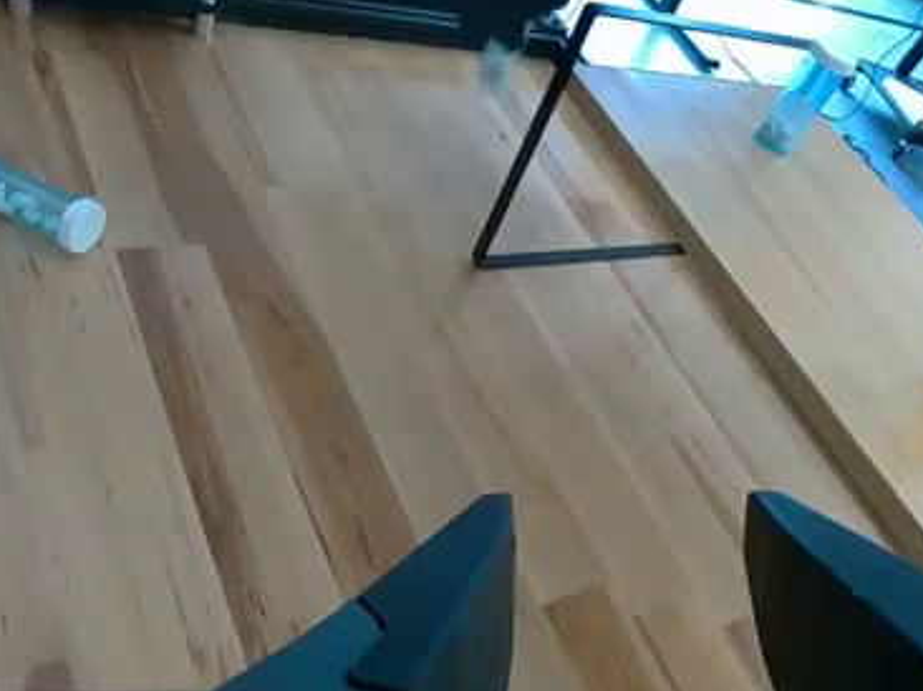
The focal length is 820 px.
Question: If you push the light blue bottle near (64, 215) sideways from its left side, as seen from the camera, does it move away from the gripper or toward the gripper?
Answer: Toward the gripper.

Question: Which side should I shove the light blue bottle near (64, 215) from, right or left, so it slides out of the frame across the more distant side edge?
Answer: Left.

